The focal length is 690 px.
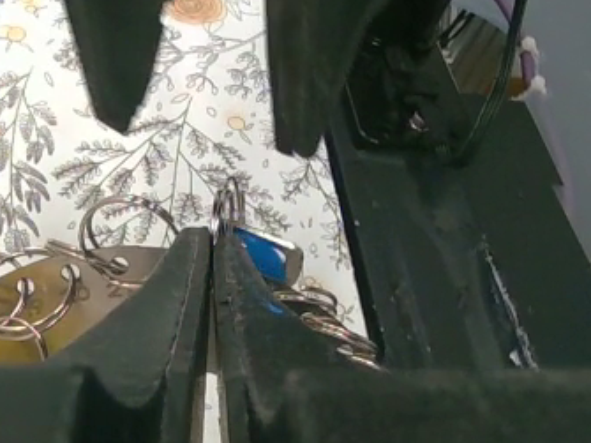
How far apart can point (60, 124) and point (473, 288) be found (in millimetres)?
203

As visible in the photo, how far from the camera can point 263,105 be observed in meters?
0.356

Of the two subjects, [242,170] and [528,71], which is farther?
[528,71]

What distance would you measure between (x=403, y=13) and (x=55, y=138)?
0.200 m

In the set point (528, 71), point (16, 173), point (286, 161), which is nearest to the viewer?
point (16, 173)

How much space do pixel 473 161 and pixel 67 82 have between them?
0.700 ft

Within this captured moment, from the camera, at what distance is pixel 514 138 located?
0.396m

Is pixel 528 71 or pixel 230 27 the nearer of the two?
pixel 230 27

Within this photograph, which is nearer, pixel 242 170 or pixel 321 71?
pixel 321 71

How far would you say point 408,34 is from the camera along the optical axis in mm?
393

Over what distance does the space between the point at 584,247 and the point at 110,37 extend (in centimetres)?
29.4

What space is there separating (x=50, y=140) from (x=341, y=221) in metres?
0.138

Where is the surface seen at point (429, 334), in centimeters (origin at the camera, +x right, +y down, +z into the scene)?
(5.5, 4.7, 30.3)

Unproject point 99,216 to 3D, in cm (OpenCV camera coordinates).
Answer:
(-8.3, -0.2, 28.7)

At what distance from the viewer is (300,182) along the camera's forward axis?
33.1 cm

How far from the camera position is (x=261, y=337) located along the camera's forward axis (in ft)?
0.291

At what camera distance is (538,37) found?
472mm

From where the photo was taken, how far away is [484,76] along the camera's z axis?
1.395 ft

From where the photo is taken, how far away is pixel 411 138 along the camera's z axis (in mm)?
364

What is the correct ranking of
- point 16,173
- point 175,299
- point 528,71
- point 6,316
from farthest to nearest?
point 528,71
point 16,173
point 6,316
point 175,299

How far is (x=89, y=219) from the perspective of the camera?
0.927 feet

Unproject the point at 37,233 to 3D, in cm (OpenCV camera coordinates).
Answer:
(-10.5, 0.5, 27.3)

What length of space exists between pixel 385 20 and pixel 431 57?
0.043 metres
